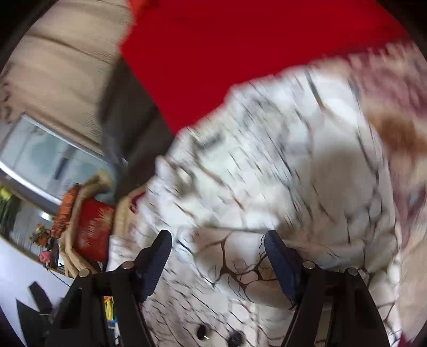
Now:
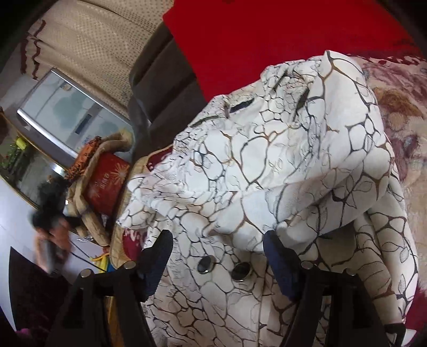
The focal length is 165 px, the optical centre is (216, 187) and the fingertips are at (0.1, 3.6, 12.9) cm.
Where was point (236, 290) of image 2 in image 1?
out of view
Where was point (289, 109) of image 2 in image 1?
[265, 151]
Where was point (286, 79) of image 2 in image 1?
[257, 108]
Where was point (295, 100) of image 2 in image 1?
[270, 138]
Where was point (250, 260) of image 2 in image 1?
[242, 330]
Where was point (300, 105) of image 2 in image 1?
[278, 148]
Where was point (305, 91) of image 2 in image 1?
[282, 128]
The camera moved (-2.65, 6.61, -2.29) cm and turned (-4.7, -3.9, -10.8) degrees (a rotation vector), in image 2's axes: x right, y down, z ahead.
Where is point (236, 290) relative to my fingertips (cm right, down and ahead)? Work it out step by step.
Match in image 1: out of view, so can't triangulate
Estimated depth ≈ 14.2 cm
Right of the camera ≈ 2.1 cm
Down from the camera ≈ 10.3 cm
From the fingertips = (right, down, depth) − fingertips = (2.1, 10.3, 14.2) − (0.1, 3.6, 12.9) = (2.0, 6.7, 1.3) cm
Between the fingers? no
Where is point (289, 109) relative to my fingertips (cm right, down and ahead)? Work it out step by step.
Match in image 1: (265, 151)
Lens distortion: too large to triangulate
Estimated depth ≈ 19.9 cm
Right of the camera ≈ 10.4 cm
Down from the camera ≈ -11.1 cm
From the fingertips = (right, down, depth) − fingertips = (10.4, -11.1, 19.9) − (0.1, 3.6, 12.9) = (10.3, -14.7, 7.0) cm
Between the fingers? no
